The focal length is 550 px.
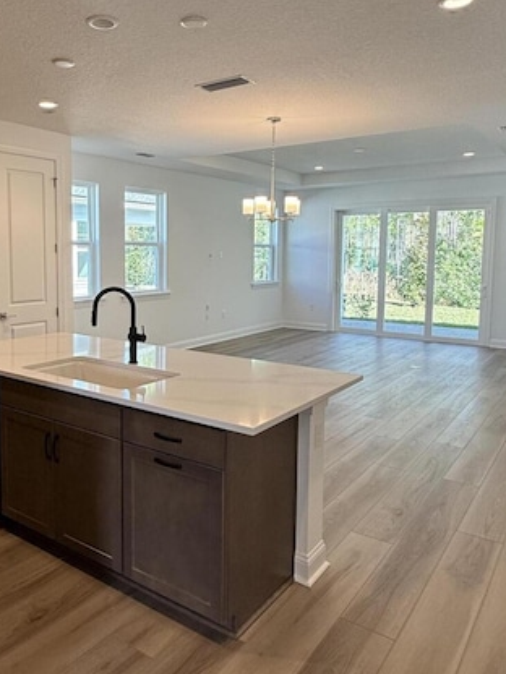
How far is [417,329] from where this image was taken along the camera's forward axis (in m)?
9.26

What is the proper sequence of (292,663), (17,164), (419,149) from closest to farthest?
1. (292,663)
2. (17,164)
3. (419,149)

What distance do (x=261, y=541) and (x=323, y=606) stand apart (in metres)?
0.40

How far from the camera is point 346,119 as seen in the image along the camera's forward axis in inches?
185

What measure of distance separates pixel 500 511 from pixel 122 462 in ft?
7.41

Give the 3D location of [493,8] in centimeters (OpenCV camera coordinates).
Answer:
(108, -151, 262)

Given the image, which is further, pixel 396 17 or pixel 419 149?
pixel 419 149

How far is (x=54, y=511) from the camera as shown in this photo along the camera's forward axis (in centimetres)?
249

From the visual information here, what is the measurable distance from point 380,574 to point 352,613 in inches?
13.5

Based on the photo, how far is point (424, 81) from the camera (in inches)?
146

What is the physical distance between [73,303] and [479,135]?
4.55 meters

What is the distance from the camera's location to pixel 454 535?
3.07m

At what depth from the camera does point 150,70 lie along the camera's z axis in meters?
3.22

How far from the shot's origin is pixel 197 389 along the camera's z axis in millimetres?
2294

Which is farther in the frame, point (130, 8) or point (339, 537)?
point (339, 537)

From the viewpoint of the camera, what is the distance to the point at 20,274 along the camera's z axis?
15.3 ft

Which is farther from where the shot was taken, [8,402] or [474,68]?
[474,68]

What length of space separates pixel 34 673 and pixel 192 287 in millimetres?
6284

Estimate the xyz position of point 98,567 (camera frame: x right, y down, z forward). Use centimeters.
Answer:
(-71, 102, 245)

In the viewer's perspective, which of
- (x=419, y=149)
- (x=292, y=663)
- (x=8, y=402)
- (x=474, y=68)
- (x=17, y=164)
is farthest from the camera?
(x=419, y=149)

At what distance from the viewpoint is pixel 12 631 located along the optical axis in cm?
206

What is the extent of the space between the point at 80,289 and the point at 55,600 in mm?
4377

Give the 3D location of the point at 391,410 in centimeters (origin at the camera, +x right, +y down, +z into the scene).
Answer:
(120, 64, 529)
